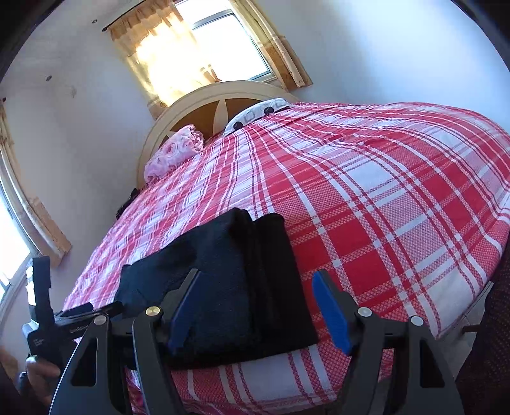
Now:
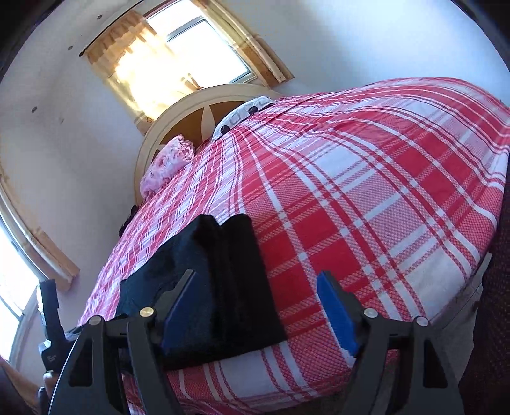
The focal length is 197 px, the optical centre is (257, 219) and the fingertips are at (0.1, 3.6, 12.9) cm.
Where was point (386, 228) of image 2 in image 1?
[413, 245]
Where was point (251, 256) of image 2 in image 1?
[285, 257]
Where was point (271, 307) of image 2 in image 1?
[304, 310]
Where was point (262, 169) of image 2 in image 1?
[289, 171]
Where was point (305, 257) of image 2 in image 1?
[339, 264]
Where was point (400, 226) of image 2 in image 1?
[425, 245]
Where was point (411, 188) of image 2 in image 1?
[435, 211]
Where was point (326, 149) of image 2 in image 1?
[359, 162]
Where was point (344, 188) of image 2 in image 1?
[377, 202]
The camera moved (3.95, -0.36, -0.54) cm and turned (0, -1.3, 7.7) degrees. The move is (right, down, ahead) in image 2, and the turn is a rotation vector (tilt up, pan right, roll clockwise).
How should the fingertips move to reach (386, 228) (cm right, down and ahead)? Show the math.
Same point in image 1: (413, 245)
Lens distortion: too large to triangulate
Depth by eye ≈ 13.6 cm
Right of the camera ≈ 10.7 cm
Down from the camera ≈ 0.7 cm
Offset = (right, down, depth) − fingertips = (10.7, 0.7, 13.6) − (0.1, 3.6, 12.9) = (10.6, -2.9, 0.7) cm
Between the fingers? no
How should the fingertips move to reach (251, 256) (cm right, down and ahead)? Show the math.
Same point in image 1: (285, 257)
Lens distortion: small
Without the rotation = (285, 257) rotated by (0, 1.3, -7.7) degrees = (294, 253)
Disparity in x = 294 − 251 = 43 px
Pixels from centre = 294 − 257 = 37 px
Depth = (focal length × move right − pixels from centre × move ahead) / disparity = (197 × 3.95 − 37 × (-0.54)) / 43 = (778.15 − (-19.98)) / 43 = 798.13 / 43 = 18.6 cm
Right of the camera = (x − centre x) × depth / focal length = (251 − 257) × 18.6 / 197 = -0.6 cm
Down from the camera = (y − centre y) × depth / focal length = (256 − 219) × 18.6 / 197 = 3.5 cm
Offset = (right, down, depth) − fingertips = (-0.6, 3.5, 18.6) − (0.1, 3.6, 12.9) = (-0.7, -0.1, 5.7) cm
Between the fingers? no
